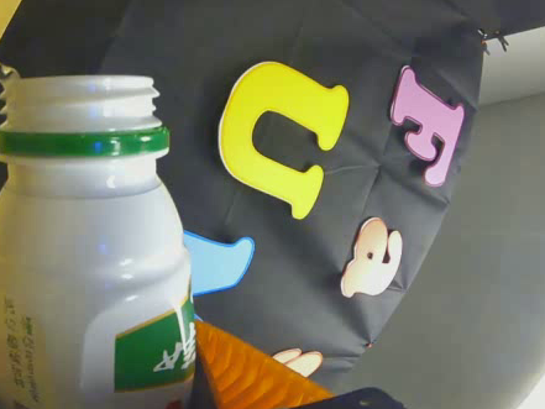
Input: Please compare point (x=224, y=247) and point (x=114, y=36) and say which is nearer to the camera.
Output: point (x=114, y=36)
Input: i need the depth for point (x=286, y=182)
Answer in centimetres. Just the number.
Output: 87.5
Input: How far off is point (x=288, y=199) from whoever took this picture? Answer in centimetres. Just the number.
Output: 88.7
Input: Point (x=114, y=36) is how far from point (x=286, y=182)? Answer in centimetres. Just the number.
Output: 48.4
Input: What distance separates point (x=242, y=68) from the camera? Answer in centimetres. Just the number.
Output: 77.2
